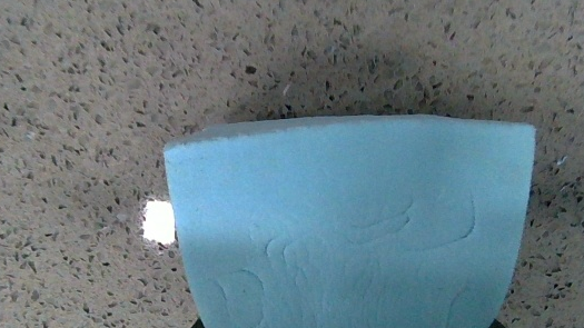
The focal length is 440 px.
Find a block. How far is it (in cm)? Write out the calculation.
Location: (350, 245)
Opposite edges: (188, 280), (511, 280)
Span in the image = 511 - 188 = 323 px
Actual span ≈ 5.4 cm
Depth = focal length · actual span / span in the image = 440 · 5.4 / 323 = 7.4 cm
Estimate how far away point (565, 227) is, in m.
0.133
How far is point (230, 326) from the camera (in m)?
0.074
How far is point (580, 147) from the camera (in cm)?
12.9
